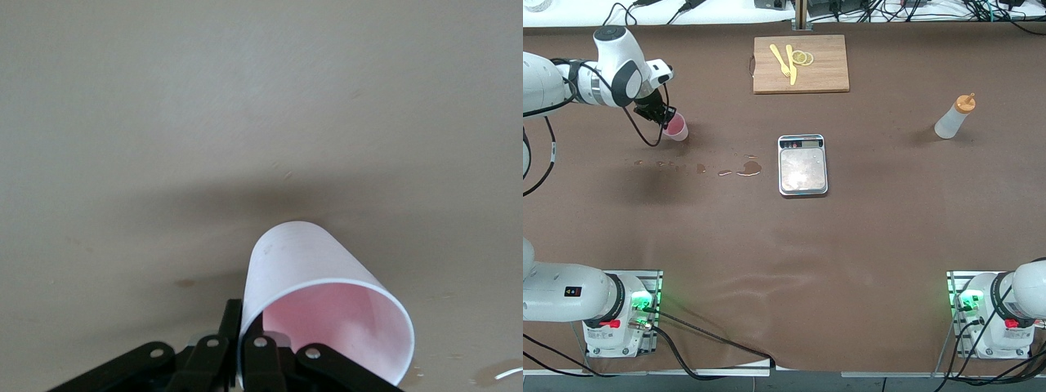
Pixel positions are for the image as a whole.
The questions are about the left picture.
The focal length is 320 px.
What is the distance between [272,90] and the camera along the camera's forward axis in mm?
209

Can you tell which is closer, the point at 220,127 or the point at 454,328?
the point at 220,127

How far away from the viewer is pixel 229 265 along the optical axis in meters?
0.23

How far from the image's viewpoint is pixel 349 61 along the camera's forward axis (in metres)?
0.21

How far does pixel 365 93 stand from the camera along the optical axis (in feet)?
0.69

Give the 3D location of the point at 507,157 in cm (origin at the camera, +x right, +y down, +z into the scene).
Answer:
(17.2, -2.9, 22.2)

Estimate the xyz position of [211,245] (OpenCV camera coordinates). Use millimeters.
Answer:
(-38, 33, 228)

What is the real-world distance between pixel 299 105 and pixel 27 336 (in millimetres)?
264

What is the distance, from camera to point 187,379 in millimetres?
90

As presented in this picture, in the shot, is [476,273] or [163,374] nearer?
[163,374]

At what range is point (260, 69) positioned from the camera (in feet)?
0.68

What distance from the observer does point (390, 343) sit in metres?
0.14

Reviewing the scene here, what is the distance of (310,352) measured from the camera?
0.358ft

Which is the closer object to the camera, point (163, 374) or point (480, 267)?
point (163, 374)

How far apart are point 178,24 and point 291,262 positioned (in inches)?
6.49

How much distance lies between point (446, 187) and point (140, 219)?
0.718 ft

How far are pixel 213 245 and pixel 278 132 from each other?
92 mm
